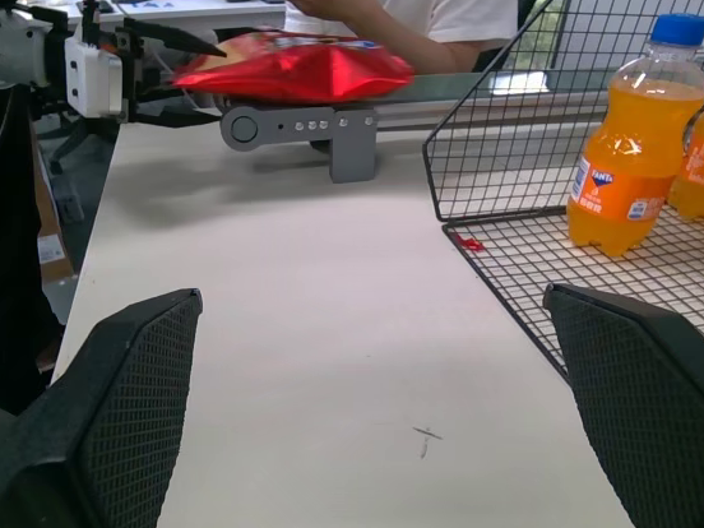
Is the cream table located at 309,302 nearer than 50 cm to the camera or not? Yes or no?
yes

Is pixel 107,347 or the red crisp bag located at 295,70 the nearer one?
pixel 107,347

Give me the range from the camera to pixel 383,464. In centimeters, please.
23.3

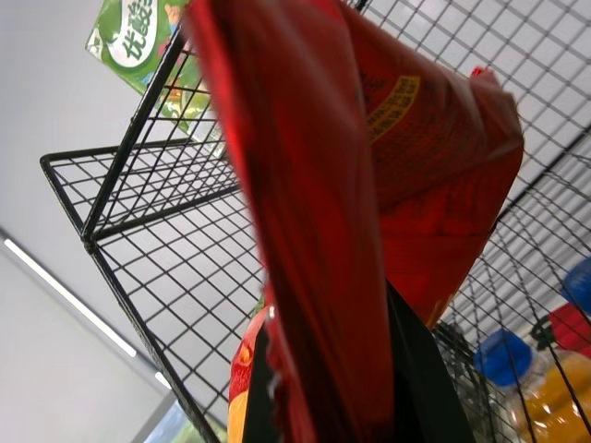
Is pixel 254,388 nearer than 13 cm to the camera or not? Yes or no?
yes

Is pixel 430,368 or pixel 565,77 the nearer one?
pixel 430,368

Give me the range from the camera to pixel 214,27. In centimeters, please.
5.2

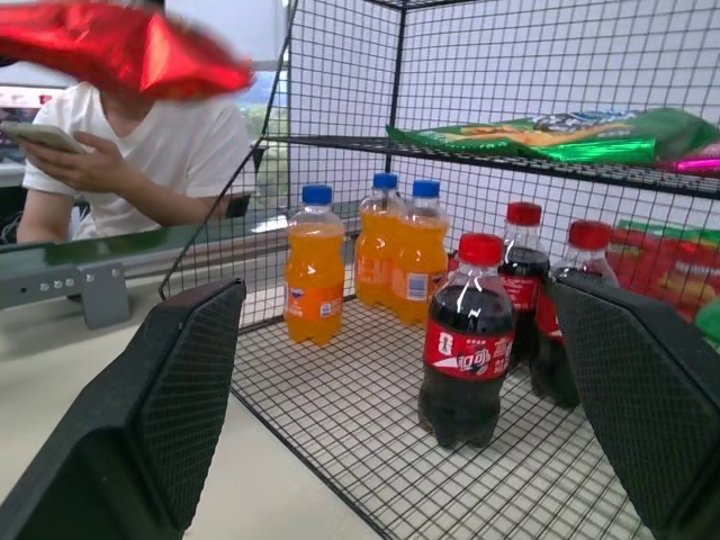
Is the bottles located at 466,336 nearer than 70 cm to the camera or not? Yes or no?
yes

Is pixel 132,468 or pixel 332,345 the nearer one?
pixel 132,468

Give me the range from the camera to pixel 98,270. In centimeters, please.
46.6

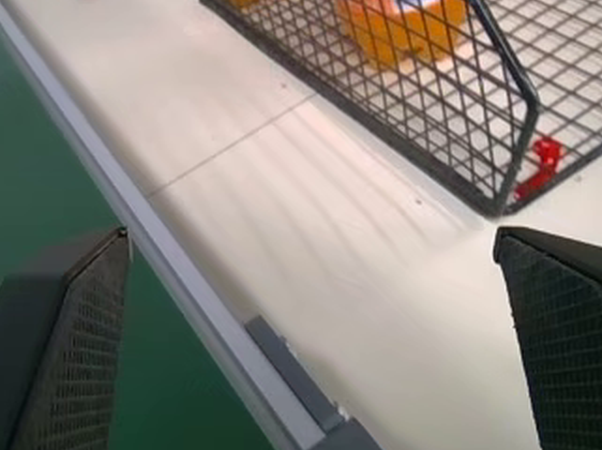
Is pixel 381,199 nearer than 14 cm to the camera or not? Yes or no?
no

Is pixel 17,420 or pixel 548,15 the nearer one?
pixel 17,420

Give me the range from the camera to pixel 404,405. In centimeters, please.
23.9

